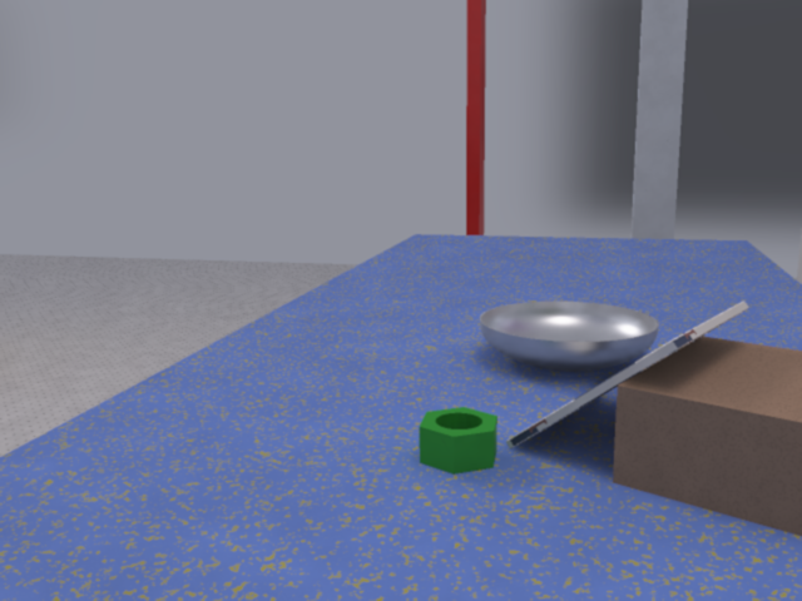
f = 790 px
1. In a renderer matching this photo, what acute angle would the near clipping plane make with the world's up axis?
approx. 12 deg
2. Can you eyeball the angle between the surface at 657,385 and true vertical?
approx. 90 deg
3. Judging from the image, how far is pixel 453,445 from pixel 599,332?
approx. 27.0 centimeters
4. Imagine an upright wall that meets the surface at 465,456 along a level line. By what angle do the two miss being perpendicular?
approx. 90 deg
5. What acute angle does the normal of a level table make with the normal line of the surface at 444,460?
approx. 90 deg
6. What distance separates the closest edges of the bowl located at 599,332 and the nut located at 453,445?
approx. 11.3 centimeters
